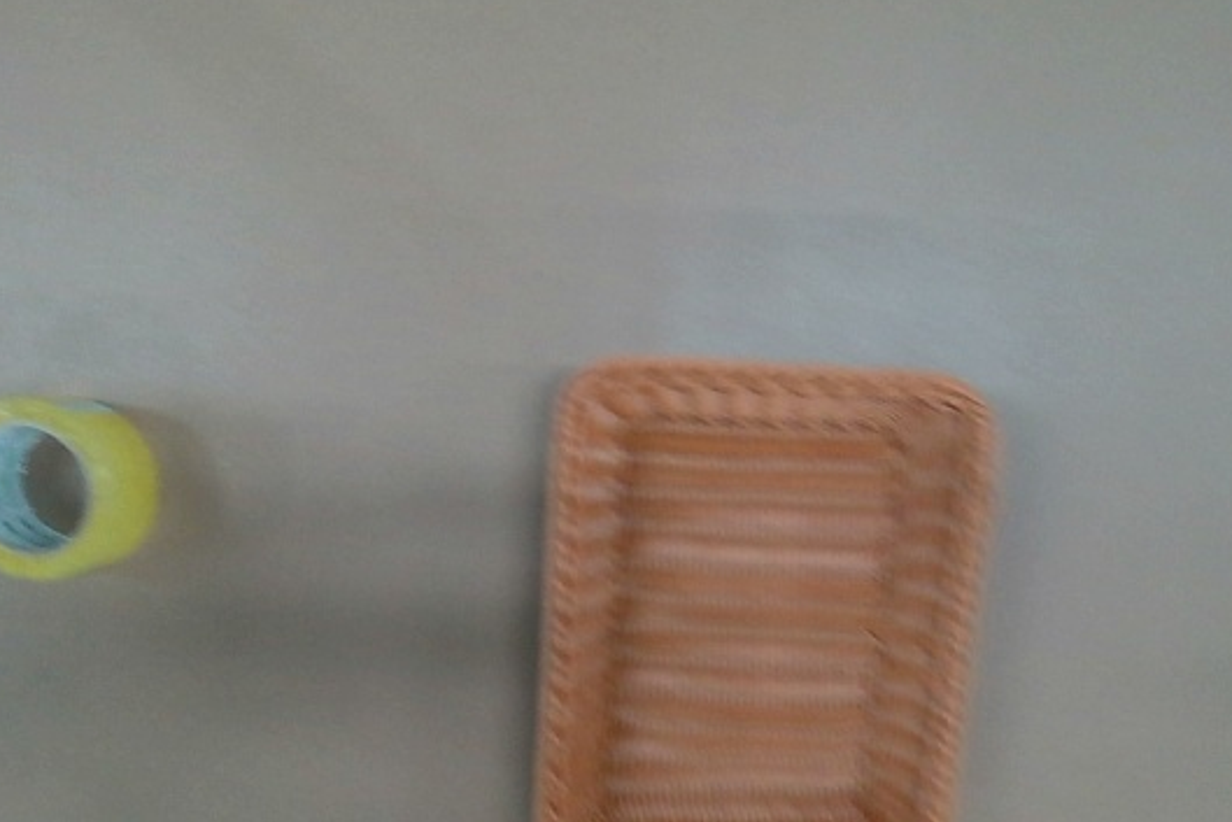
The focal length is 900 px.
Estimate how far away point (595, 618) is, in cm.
55.3
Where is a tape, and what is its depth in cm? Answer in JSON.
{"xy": [5, 520], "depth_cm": 55.7}
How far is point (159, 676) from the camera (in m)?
0.597
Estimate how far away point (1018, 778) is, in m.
0.588
